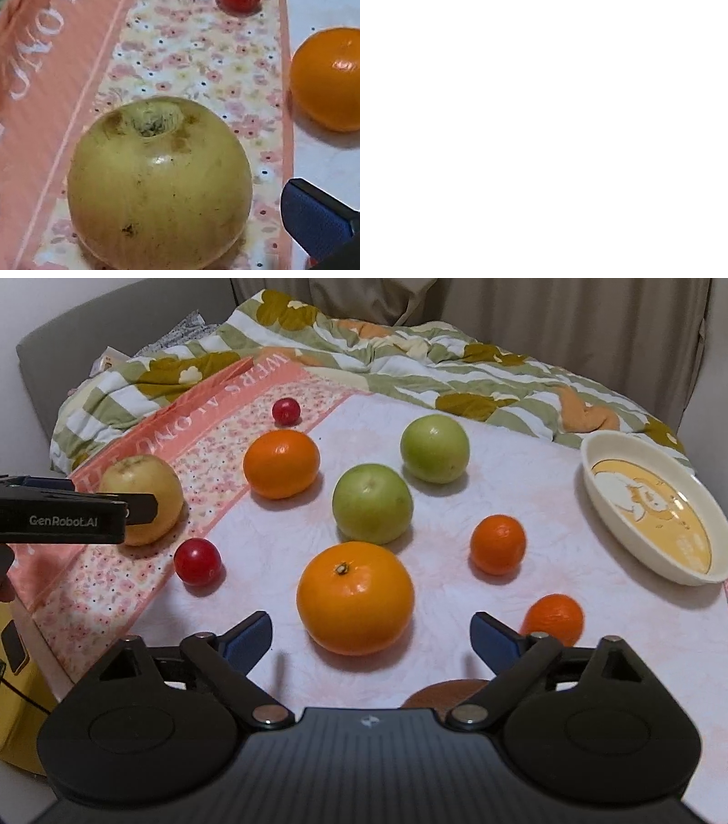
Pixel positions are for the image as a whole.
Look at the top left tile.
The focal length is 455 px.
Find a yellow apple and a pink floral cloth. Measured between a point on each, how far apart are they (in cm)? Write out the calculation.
Yellow apple: at (159, 186), depth ≈ 14.5 cm
Pink floral cloth: at (200, 36), depth ≈ 28.9 cm
Difference in the image plane ≈ 7.1 cm
Depth difference = 28.9 - 14.5 = 14.4 cm
Distance = √(difference in the image plane² + depth difference²) = √(7.1² + 14.4²) = 16.1 cm
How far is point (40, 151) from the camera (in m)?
0.227
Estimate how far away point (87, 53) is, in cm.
28.1
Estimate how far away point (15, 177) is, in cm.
21.6
